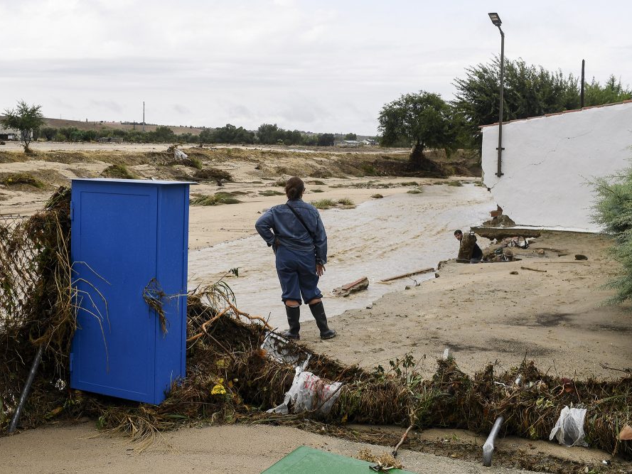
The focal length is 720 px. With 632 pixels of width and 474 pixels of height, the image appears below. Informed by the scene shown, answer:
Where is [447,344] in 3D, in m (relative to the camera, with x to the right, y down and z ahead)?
(1.43, 1.17, 7.82)

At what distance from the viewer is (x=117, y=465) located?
4485mm

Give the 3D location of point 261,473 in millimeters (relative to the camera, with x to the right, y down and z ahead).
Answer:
(-338, 1463, 4426)

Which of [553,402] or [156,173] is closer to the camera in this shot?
[553,402]

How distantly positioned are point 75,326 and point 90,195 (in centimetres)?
97

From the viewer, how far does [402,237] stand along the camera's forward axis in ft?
74.2

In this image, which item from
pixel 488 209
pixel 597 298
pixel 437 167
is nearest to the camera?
pixel 597 298

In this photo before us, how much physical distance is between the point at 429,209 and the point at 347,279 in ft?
63.1

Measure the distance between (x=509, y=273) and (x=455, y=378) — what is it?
7596 mm

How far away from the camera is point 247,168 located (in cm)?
5044

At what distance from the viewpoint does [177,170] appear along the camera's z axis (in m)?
43.6

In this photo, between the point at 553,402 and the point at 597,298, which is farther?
the point at 597,298

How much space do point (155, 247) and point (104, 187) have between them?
61 centimetres

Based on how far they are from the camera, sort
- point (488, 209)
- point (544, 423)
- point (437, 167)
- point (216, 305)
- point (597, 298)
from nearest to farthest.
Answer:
point (544, 423) → point (216, 305) → point (597, 298) → point (488, 209) → point (437, 167)

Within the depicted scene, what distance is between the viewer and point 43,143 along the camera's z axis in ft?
208

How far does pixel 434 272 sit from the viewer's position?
15337 millimetres

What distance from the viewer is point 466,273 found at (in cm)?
1344

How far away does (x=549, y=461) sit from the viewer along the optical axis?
187 inches

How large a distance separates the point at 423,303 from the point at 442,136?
53.8m

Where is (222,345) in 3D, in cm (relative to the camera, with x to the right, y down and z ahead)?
(-80, 93, 613)

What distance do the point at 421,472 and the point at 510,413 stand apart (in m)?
0.96

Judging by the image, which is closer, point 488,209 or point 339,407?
point 339,407

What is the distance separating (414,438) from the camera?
5130mm
